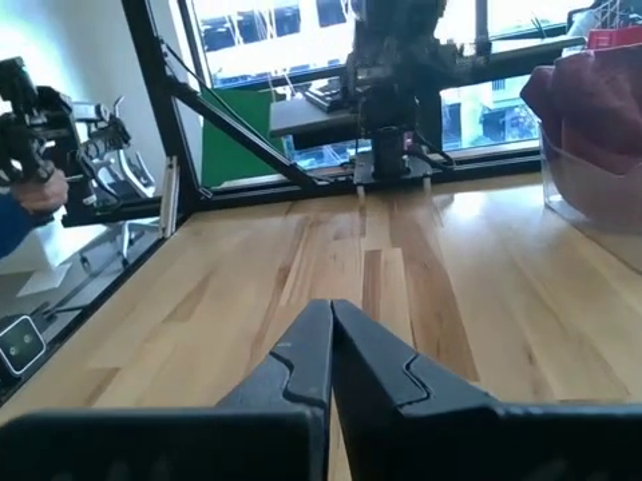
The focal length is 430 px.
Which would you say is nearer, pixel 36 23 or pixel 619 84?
pixel 619 84

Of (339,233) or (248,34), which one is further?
(248,34)

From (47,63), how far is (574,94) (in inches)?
135.87

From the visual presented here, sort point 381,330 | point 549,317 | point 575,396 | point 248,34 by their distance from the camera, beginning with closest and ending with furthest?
1. point 381,330
2. point 575,396
3. point 549,317
4. point 248,34

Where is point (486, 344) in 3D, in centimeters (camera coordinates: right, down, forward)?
(12.8, 8.1, 34.6)

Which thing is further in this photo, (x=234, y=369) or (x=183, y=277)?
(x=183, y=277)

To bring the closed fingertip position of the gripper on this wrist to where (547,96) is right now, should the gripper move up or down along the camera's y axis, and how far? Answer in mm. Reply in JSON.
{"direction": "up", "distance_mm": 180}

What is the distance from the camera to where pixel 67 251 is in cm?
336.3

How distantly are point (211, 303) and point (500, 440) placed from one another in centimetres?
45.7

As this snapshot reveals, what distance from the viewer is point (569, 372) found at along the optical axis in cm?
30.6

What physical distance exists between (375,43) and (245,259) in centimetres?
32.0

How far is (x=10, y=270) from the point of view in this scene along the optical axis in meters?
3.255

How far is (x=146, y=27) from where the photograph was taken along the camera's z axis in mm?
656

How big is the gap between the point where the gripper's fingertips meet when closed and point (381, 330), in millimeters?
24

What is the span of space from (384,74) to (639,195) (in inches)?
12.13

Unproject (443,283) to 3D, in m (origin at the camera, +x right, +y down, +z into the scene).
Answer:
(0.120, 0.043, 0.437)

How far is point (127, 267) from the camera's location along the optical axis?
0.595 metres

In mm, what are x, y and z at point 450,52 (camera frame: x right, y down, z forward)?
(157, -230, 541)

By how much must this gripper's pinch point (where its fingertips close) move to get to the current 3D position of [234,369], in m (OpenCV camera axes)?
(-0.077, 0.091, 0.254)

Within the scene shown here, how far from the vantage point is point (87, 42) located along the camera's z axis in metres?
3.060

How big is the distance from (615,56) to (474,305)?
30.8 cm

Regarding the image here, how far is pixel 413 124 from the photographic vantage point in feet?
2.298

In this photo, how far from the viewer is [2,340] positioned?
1.214 ft

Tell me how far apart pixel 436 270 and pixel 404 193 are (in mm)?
249

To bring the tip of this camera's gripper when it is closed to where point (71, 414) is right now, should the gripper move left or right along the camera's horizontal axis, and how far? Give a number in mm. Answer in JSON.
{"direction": "left", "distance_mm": 23}

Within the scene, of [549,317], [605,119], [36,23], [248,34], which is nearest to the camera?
[549,317]

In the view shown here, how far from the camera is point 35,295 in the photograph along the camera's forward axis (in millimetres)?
2829
